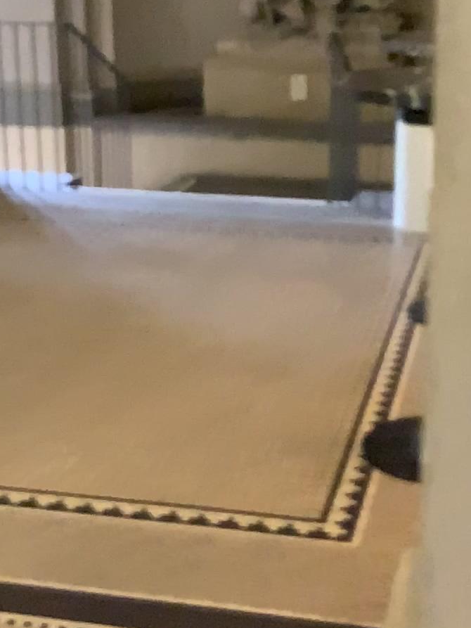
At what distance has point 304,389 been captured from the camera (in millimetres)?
3856

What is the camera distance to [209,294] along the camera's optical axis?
4.85 m

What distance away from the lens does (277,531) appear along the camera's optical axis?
9.80ft

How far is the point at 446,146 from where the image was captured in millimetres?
1612

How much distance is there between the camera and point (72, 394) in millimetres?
3881

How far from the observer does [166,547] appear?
293 cm

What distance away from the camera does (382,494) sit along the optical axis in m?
3.10

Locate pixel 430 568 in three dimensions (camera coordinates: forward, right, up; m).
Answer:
(1.82, 0.31, -0.40)

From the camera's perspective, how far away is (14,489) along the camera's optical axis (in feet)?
10.7

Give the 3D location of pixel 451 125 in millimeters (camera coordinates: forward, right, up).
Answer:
(1599, 310, 269)

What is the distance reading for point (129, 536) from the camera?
9.80 ft

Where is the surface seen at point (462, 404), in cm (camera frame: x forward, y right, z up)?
(171, 34, -14)
